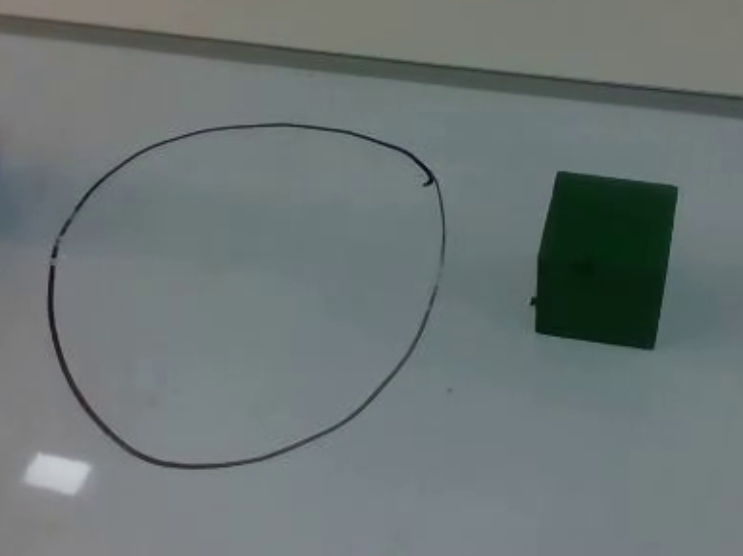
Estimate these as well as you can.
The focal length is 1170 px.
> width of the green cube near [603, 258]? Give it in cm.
5 cm
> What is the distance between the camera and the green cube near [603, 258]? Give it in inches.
18 in
